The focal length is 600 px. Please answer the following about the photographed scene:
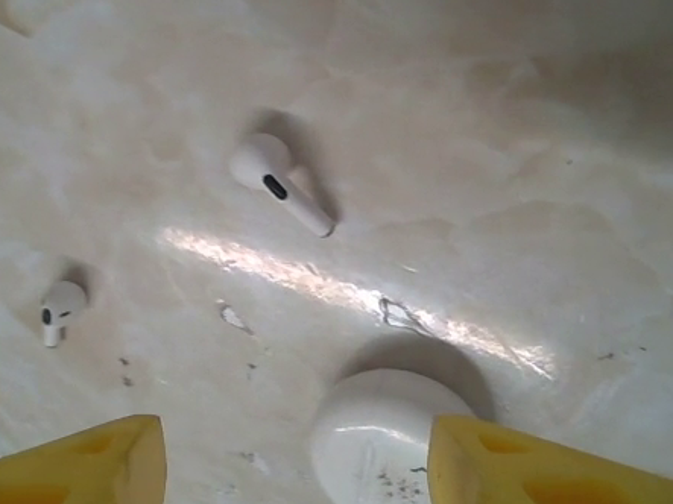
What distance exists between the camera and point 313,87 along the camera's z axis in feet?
0.488

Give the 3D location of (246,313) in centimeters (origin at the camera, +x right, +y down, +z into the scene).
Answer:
(-2.7, 1.9, 18.2)

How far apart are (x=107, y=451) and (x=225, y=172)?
0.101 metres

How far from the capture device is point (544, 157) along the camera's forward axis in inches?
5.46

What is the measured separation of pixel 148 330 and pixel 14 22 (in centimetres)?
10.5

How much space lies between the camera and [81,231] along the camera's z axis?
19.1 centimetres

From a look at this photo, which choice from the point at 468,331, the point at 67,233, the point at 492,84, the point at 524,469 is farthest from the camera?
the point at 67,233

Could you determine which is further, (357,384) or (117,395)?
(117,395)

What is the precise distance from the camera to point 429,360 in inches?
6.62

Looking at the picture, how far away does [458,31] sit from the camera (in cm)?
13.4

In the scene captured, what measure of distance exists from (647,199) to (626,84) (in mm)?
26

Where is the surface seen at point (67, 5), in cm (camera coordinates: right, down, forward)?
(-7.7, -7.0, 16.1)

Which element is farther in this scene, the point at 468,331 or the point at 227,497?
the point at 227,497

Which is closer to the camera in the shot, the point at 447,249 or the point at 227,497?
the point at 447,249

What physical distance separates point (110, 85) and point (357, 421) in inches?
4.60

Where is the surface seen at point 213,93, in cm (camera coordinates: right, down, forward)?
(-3.3, -4.3, 15.8)

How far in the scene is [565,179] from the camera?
13.9 cm

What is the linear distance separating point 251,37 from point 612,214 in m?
0.097

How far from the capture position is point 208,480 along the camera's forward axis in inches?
8.45

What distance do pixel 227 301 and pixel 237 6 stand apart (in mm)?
85

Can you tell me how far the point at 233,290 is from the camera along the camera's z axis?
0.180 m

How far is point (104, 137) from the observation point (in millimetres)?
174

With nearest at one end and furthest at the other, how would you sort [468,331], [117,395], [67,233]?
[468,331] → [67,233] → [117,395]
